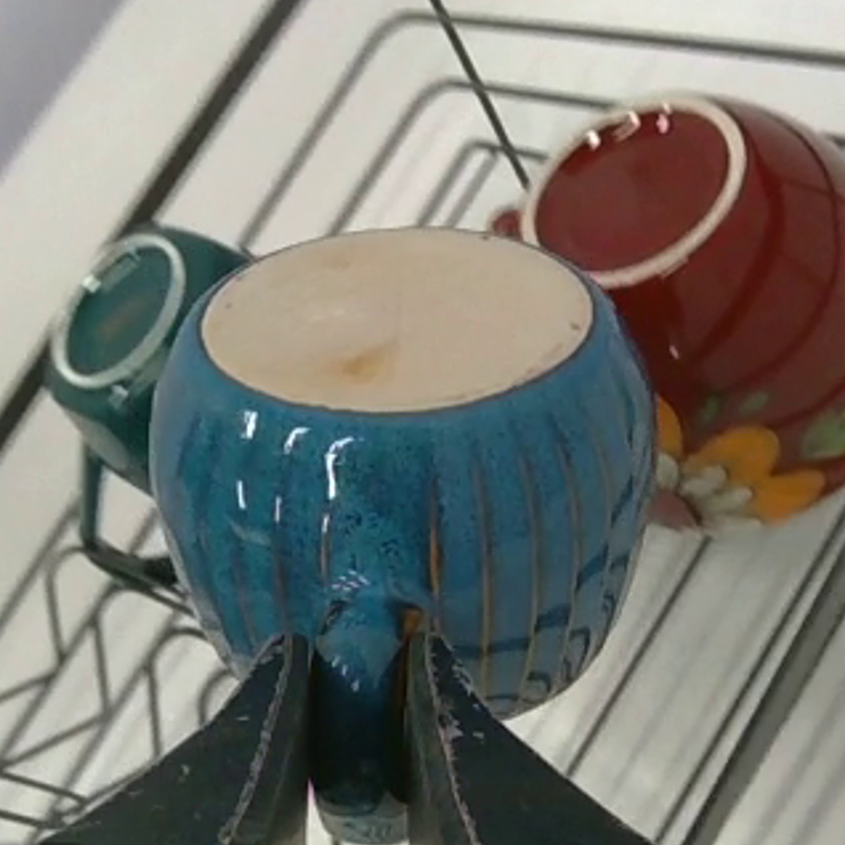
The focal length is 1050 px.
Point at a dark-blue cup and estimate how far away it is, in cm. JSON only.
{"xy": [402, 415], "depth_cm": 14.3}
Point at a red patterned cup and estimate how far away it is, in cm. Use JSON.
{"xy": [750, 256], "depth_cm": 23.3}
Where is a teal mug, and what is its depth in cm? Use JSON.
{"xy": [118, 322], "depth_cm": 27.9}
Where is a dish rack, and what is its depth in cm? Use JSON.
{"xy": [532, 27], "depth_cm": 43.3}
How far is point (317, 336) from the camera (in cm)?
15.6
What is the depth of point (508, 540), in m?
0.15
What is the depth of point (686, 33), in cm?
39.6
